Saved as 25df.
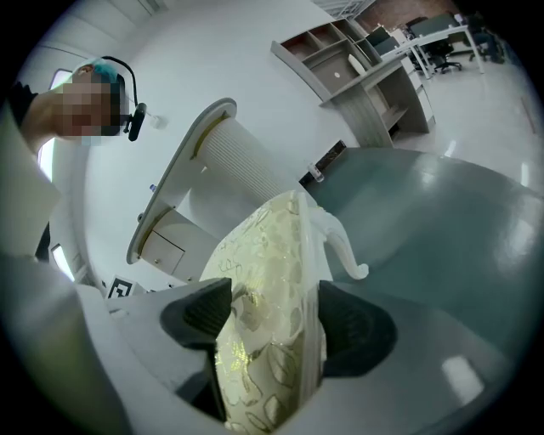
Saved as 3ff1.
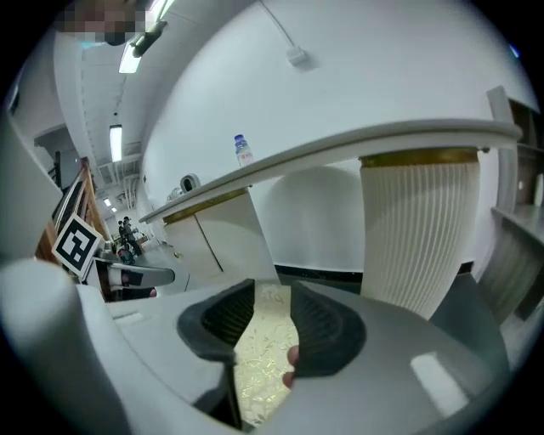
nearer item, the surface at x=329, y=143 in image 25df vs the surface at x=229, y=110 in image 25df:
the surface at x=229, y=110 in image 25df
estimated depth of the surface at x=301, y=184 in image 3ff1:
66.3cm
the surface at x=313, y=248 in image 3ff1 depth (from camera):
77.6cm
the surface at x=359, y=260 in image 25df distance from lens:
42.9cm
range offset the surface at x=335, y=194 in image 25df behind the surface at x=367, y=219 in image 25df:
26.2cm
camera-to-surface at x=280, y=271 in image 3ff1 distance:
98.8cm
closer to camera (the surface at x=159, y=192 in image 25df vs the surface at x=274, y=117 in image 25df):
the surface at x=159, y=192 in image 25df
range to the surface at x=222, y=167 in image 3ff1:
91.4cm
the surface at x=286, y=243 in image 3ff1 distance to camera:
87.0cm
